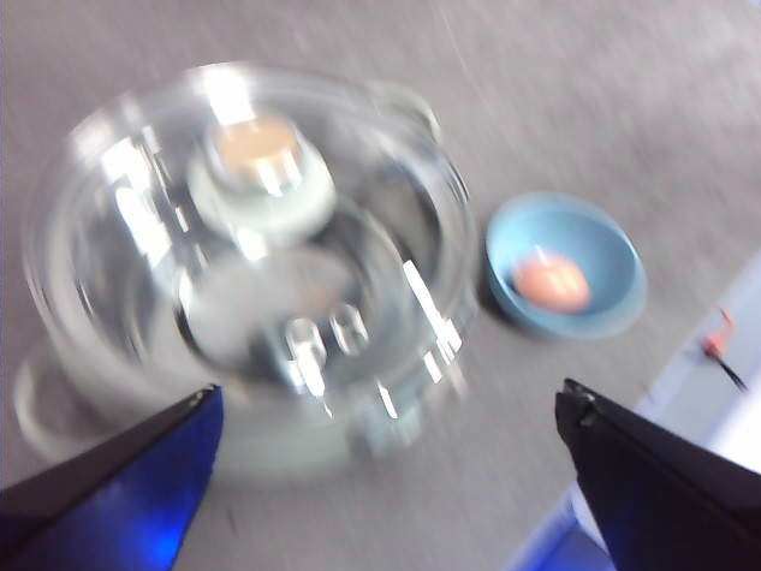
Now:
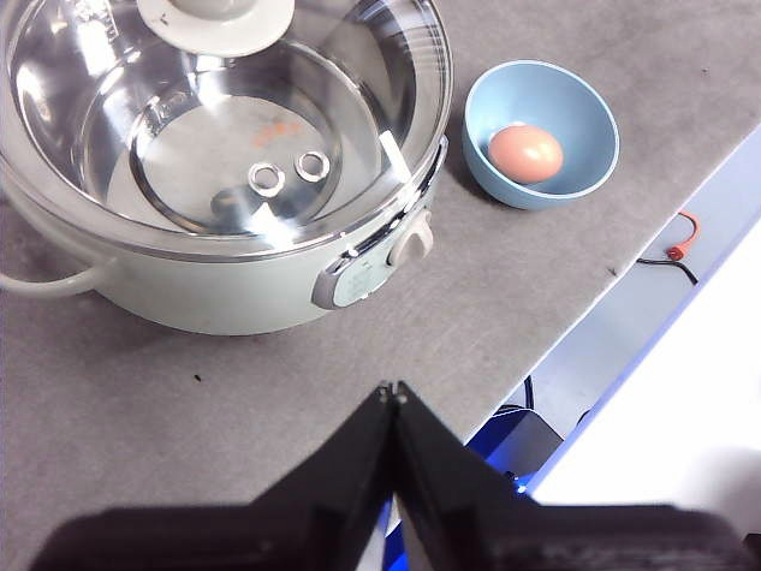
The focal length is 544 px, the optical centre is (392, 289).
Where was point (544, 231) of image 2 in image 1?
[573, 358]
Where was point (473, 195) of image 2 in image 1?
[501, 325]
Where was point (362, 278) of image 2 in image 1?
[398, 430]
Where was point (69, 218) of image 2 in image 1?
[120, 391]
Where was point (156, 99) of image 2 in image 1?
[201, 253]
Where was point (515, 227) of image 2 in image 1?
[544, 352]
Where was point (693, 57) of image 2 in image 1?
[704, 178]
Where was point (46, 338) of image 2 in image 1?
hidden
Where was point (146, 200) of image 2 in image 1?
[188, 348]
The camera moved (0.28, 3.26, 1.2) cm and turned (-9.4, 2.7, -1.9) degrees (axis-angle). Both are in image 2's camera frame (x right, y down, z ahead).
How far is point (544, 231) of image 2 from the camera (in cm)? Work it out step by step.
In image 1: (573, 358)
Lens distortion: small
Without the rotation = (573, 358) rotated by (9.4, -2.7, 1.9) degrees = (543, 273)
Parallax in y = 273 - 231 = 42 px
Pixels from centre = 273 - 289 = -16 px
Depth = (focal length × move down - pixels from centre × move ahead) / parallax = (544 × 3.26 - (-16) × 1.2) / 42 = (1773.44 - (-19.2)) / 42 = 1792.64 / 42 = 42.7 cm
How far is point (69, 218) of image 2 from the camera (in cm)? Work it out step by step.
In image 1: (120, 391)
Lens distortion: small
Without the rotation = (120, 391) rotated by (9.4, -2.7, 1.9) degrees = (90, 292)
Parallax in y = 292 - 218 = 74 px
Pixels from centre = 292 - 289 = 3 px
Depth = (focal length × move down - pixels from centre × move ahead) / parallax = (544 × 3.26 - 3 × 1.2) / 74 = (1773.44 - 3.6) / 74 = 1769.84 / 74 = 23.9 cm
